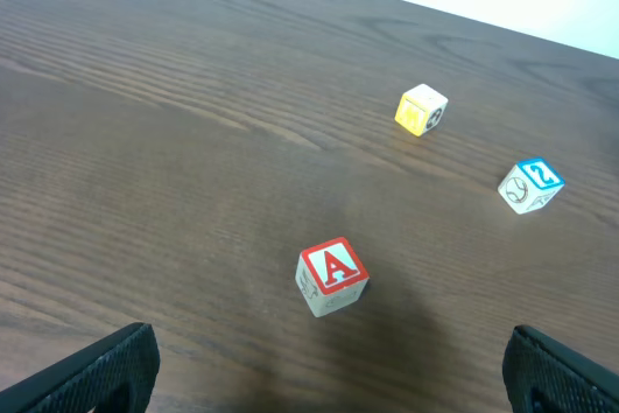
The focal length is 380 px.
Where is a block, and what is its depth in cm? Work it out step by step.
Location: (331, 275)
Edges: (316, 246), (345, 305)
Size in the image = √((345 - 316)² + (305 - 246)²) = 66 px
Actual size ≈ 3.8 cm
Distance from the camera = focal length · actual size / size in the image = 380 · 3.8 / 66 = 21.9 cm
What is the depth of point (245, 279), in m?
0.228
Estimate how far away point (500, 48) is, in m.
0.492
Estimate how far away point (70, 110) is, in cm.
29.1
